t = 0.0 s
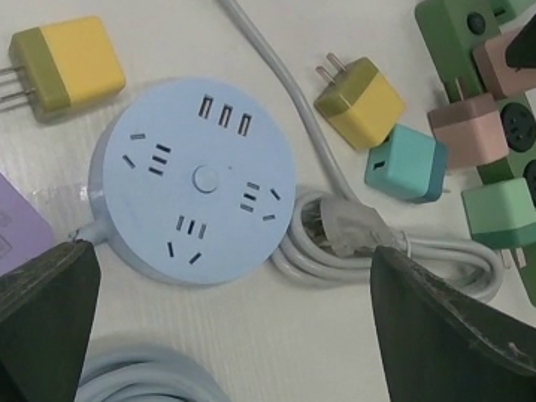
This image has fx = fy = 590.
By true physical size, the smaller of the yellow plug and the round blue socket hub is the yellow plug.
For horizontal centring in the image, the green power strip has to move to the left.
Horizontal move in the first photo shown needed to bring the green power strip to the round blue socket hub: left.
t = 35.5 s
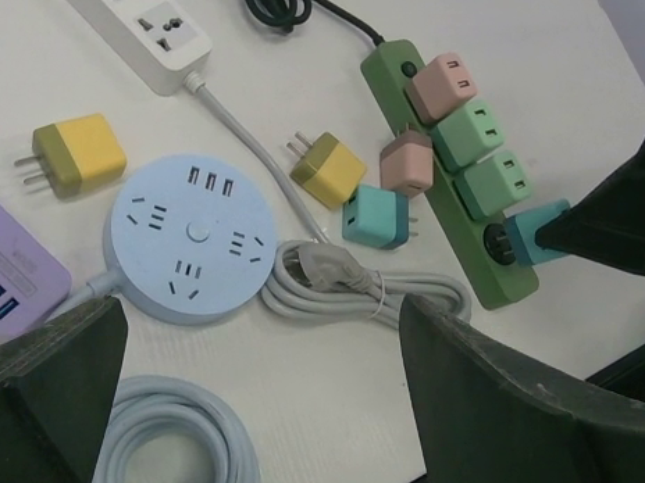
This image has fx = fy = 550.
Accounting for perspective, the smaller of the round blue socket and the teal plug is the teal plug.
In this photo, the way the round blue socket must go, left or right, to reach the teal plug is right.
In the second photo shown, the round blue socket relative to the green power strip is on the left.
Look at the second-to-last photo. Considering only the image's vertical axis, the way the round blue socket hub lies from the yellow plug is down.
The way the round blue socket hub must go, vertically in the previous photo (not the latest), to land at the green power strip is up.
